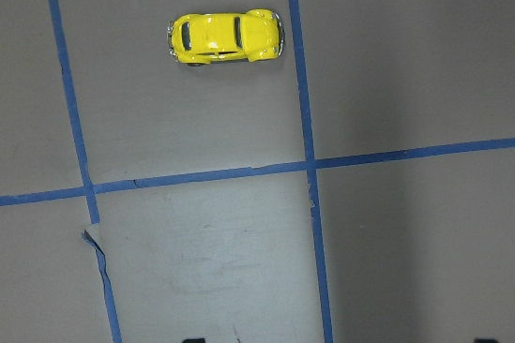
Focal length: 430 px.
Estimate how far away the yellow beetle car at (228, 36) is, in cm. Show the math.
Real size ≈ 11.5 cm
Edges: (167, 41), (284, 33)
Apparent size = √((284 − 167)² + (41 − 33)²) = 117 px
Depth = focal length × real size / apparent size = 430 × 11.5 / 117 = 42.3 cm
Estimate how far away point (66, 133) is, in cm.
46.2
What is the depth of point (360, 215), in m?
0.480
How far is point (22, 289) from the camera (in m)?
0.492
